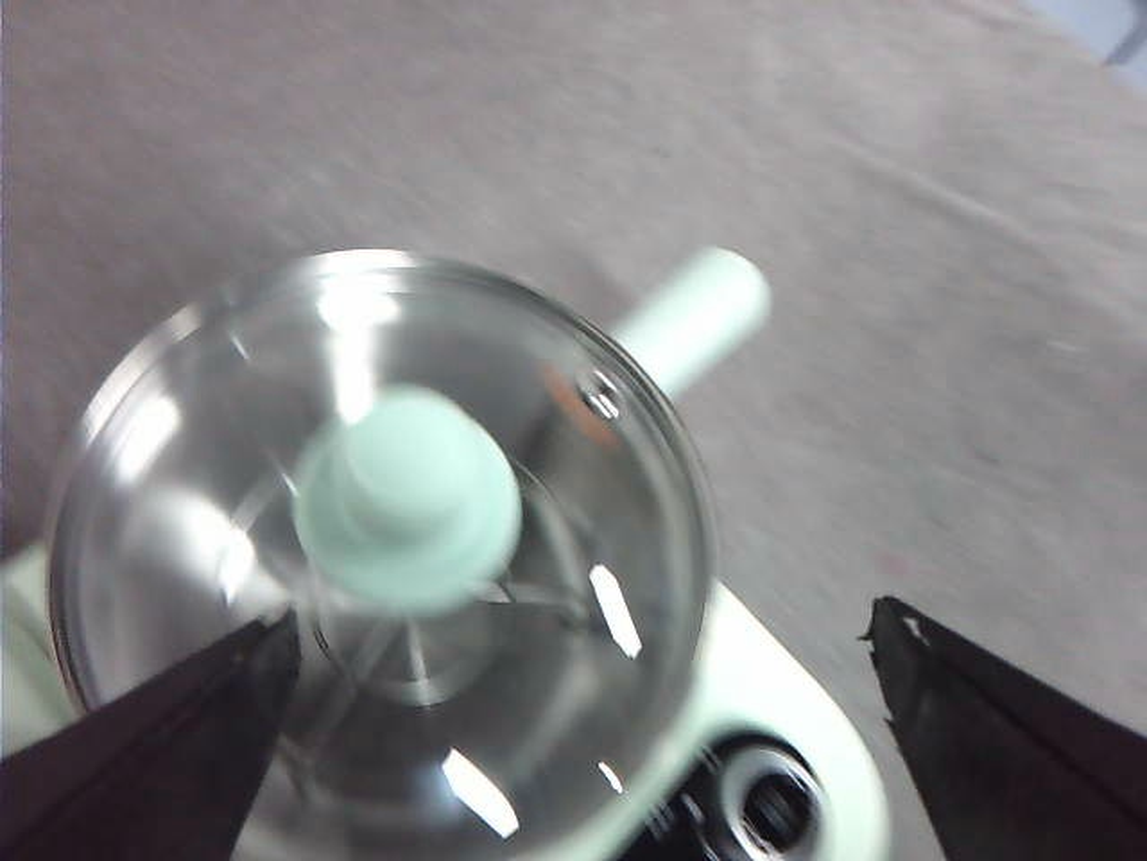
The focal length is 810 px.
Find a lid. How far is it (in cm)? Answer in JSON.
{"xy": [384, 443], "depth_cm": 16.7}
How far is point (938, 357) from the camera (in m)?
0.449
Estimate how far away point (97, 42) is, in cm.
42.2
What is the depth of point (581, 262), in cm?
42.6
